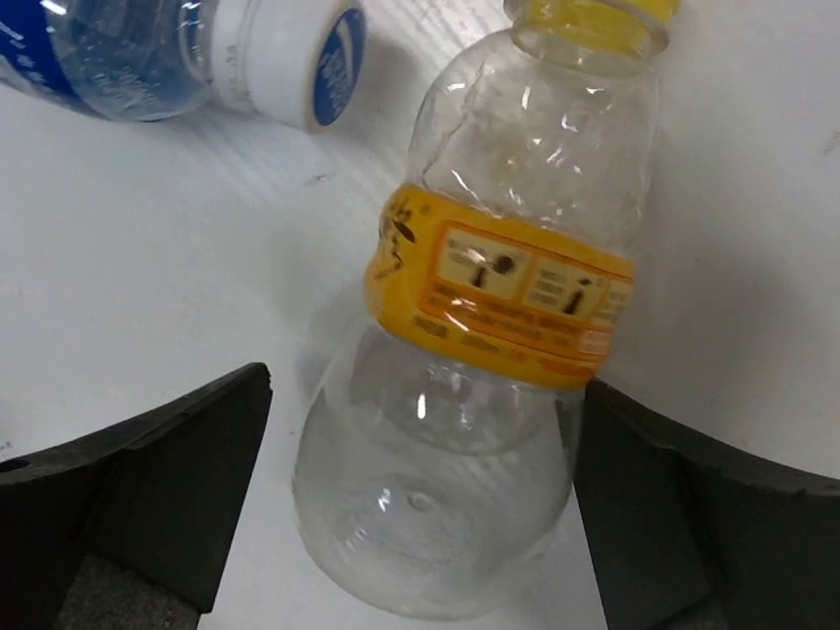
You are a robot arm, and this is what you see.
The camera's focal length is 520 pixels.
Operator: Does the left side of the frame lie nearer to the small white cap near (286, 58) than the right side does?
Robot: yes
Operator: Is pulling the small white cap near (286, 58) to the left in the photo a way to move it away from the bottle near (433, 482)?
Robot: yes
